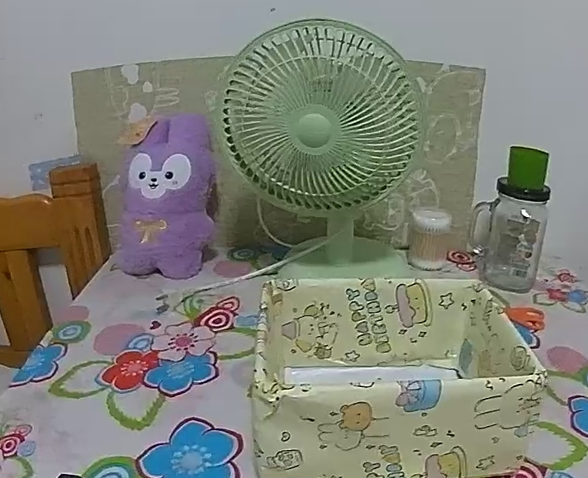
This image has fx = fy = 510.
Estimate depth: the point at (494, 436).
31.0cm
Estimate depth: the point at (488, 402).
29.8cm
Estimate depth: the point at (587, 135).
69.5cm
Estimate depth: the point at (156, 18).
66.0cm
